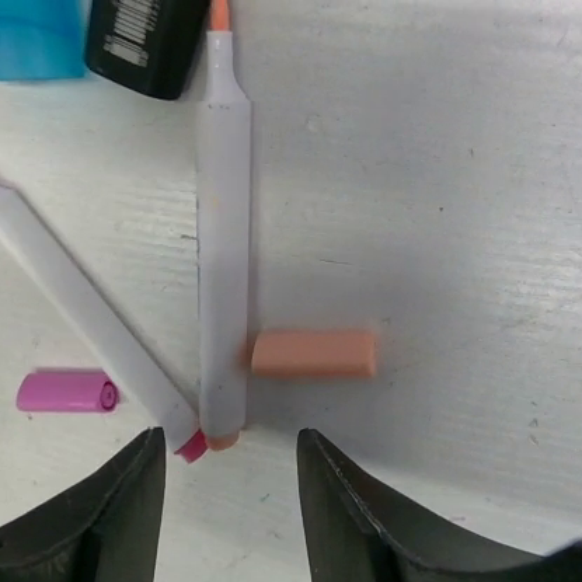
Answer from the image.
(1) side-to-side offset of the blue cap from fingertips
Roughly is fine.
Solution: Left 46 millimeters
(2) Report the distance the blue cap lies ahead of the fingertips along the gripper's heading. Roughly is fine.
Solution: ~49 millimeters
